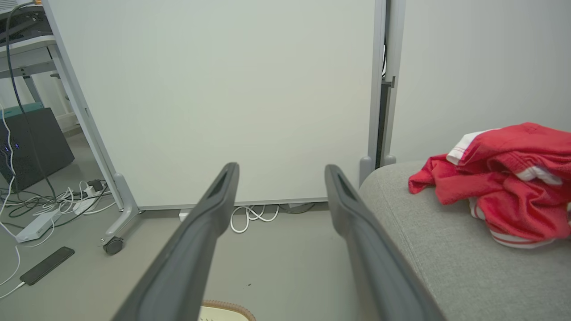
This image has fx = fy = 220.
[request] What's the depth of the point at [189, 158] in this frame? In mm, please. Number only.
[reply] 801
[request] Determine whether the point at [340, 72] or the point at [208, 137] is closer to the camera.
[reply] point at [340, 72]
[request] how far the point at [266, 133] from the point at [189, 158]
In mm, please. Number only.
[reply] 307
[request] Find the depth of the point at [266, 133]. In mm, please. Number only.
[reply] 742
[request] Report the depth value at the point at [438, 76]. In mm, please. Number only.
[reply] 625
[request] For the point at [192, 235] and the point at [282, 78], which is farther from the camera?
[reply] point at [282, 78]
